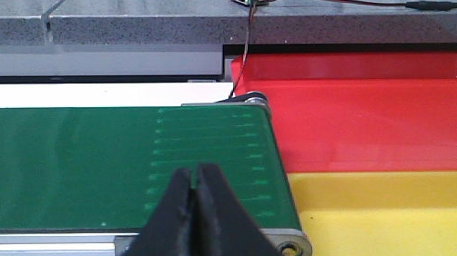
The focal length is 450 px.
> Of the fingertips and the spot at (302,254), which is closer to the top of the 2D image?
The fingertips are closer to the top edge than the spot at (302,254).
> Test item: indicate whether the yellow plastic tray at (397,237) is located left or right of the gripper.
Right, judging by the image.
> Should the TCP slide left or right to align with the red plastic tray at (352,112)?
Right for the red plastic tray at (352,112).
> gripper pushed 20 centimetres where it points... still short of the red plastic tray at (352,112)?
Yes
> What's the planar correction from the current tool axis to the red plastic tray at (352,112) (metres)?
You'd move 0.181 metres to the right and 0.148 metres down.
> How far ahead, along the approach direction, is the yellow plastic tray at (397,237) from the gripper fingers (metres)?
0.184 metres in the pointing direction.
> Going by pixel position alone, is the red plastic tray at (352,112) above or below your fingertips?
The red plastic tray at (352,112) appears above the fingertips in the frame.
